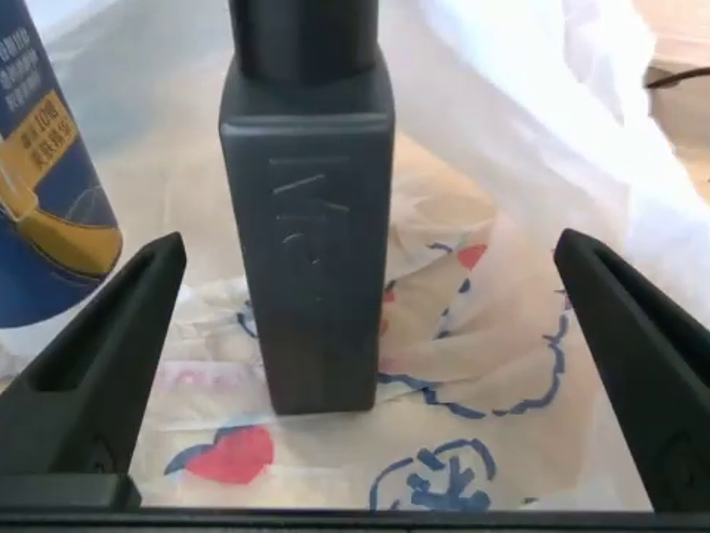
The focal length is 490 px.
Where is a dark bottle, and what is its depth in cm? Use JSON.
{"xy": [305, 117], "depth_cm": 8.3}
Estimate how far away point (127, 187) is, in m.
0.208
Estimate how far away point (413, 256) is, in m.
0.202
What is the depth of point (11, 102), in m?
0.128
